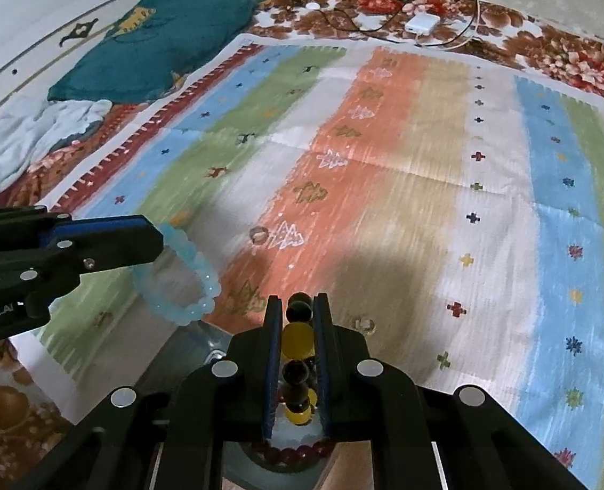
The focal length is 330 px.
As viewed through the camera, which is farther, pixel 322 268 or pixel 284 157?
pixel 284 157

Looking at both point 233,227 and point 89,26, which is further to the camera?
point 89,26

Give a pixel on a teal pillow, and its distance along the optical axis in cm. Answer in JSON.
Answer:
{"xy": [154, 46], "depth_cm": 63.7}

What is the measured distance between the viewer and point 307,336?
11.8 centimetres

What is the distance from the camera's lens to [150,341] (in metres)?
0.289

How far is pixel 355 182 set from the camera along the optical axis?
38.9 centimetres

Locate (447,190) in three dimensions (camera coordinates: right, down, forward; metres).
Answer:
(0.174, -0.064, 0.363)

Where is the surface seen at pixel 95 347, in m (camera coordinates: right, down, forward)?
(-0.218, 0.111, 0.285)

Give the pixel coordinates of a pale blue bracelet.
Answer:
[176, 275]

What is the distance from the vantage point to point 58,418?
0.767ft

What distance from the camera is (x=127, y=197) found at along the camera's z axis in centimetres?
43.2

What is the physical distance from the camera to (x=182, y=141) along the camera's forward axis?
1.641 ft

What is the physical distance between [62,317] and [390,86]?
2.039ft

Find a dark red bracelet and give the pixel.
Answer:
(293, 454)

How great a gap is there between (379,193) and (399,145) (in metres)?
0.102

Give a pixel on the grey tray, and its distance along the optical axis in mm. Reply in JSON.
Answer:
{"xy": [272, 488], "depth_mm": 199}

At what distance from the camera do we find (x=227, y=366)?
80 millimetres

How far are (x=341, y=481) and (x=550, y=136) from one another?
556 mm

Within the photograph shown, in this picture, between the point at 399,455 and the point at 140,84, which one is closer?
the point at 399,455

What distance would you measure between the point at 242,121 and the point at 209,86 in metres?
0.202

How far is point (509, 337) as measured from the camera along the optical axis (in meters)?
0.245
